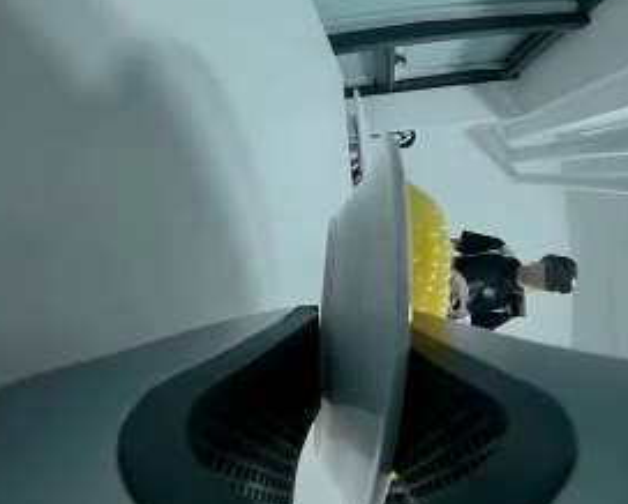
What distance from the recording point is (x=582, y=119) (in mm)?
1419

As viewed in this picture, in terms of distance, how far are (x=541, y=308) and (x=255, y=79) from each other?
3414 millimetres

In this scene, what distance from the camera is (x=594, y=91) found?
1230 mm

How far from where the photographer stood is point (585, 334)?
2.834 meters

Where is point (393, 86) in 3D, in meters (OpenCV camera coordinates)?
(0.477, -0.967, 1.869)

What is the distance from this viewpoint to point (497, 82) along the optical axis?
1.730 m

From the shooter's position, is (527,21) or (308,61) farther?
(527,21)

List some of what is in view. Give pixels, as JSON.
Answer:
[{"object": "plate", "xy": [361, 297]}, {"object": "corn", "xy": [430, 257]}]

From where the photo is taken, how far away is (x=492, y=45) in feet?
4.443

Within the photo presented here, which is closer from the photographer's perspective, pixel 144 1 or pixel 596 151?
pixel 144 1

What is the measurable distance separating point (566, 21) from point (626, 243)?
260.8 cm

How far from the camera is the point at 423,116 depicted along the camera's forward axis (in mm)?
1909

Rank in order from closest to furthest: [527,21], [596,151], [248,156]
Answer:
[248,156]
[527,21]
[596,151]

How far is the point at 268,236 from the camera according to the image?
22.8 cm

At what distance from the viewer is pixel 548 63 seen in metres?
1.284

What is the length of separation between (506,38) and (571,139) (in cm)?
74.1

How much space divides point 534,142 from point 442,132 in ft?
2.624

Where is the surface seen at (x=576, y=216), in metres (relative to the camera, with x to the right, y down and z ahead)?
(2.256, -0.183, 2.588)
